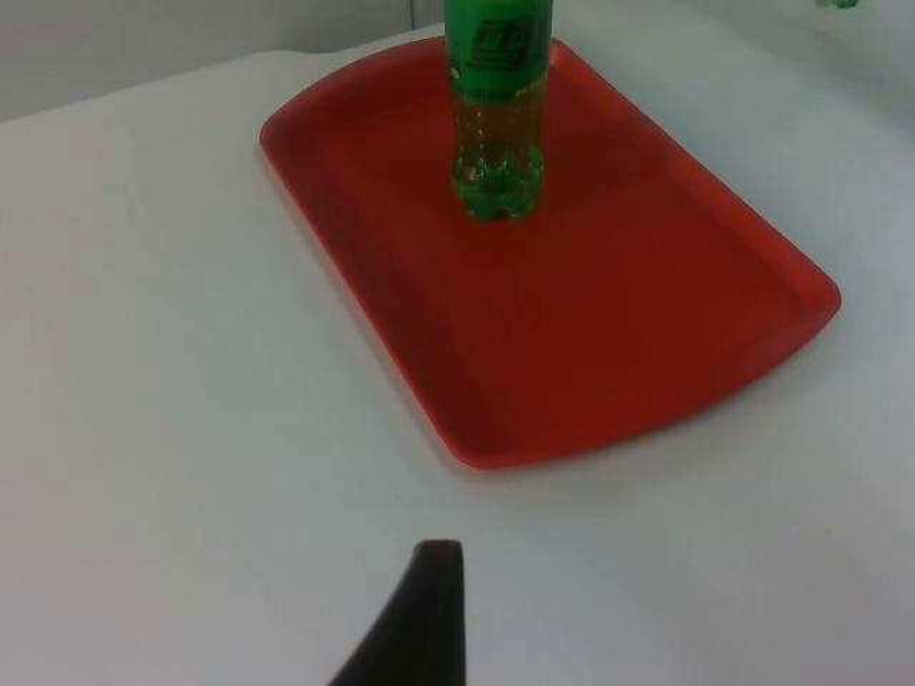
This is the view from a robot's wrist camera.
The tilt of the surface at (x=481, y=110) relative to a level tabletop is 74 deg.
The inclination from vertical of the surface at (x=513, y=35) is 2 deg.
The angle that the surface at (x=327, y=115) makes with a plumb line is 36 deg.
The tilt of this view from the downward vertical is 41 deg.
